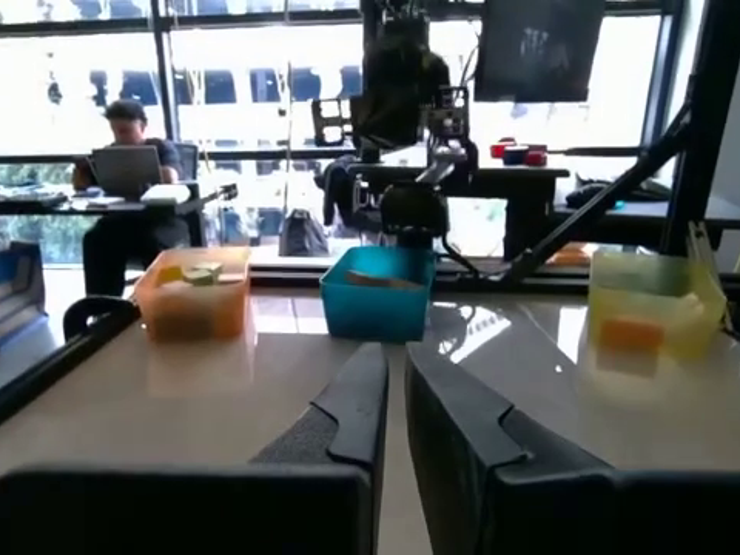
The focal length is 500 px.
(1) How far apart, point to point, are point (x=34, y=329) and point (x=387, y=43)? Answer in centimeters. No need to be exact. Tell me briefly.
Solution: The estimated distance from point (x=387, y=43) to point (x=34, y=329) is 301cm.
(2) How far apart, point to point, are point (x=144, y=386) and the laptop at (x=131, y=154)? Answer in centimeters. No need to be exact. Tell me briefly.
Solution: The estimated distance from the laptop at (x=131, y=154) to point (x=144, y=386) is 216cm.
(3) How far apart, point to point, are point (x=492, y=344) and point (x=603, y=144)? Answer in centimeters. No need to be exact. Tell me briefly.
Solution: The estimated distance from point (x=603, y=144) to point (x=492, y=344) is 296cm.
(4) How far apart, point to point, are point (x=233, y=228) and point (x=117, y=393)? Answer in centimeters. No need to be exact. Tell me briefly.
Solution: The estimated distance from point (x=117, y=393) to point (x=233, y=228) is 299cm.
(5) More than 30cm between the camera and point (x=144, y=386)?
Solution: yes
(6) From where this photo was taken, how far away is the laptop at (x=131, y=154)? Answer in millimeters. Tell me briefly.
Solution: The laptop at (x=131, y=154) sits 2310mm from the camera.
